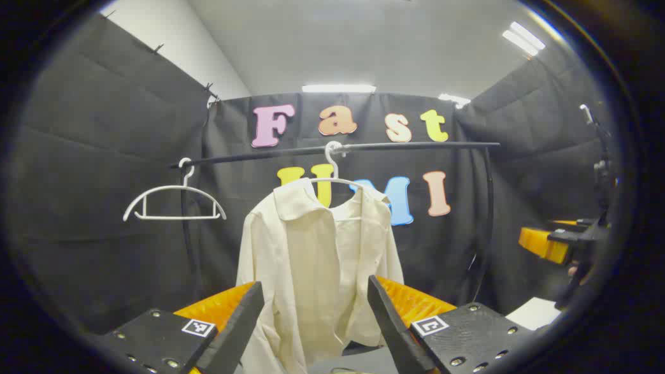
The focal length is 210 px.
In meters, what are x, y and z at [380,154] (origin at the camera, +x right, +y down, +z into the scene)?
(0.253, -0.190, 1.030)

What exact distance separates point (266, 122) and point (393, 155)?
0.828 meters

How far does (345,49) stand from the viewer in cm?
204.0

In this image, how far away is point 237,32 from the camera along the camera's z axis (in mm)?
1570

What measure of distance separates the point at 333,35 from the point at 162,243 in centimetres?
280.2

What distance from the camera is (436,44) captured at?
66.02 inches

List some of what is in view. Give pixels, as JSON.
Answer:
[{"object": "bare hanger", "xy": [172, 200]}, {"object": "cream shirt", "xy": [313, 267]}, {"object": "white hanger", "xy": [333, 173]}]

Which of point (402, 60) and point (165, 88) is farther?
point (402, 60)

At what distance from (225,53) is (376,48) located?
2.023m

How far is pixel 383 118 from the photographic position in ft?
3.512

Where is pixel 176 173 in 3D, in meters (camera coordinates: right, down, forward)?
(-0.885, -0.079, 0.914)

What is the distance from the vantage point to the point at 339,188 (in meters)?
1.081

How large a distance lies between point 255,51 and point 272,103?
1.670 m

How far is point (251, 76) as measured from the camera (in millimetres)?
2485

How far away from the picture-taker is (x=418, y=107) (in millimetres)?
1037

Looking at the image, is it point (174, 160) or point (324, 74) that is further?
point (324, 74)

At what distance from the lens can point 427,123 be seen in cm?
101.0

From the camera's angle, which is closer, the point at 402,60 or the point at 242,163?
the point at 242,163
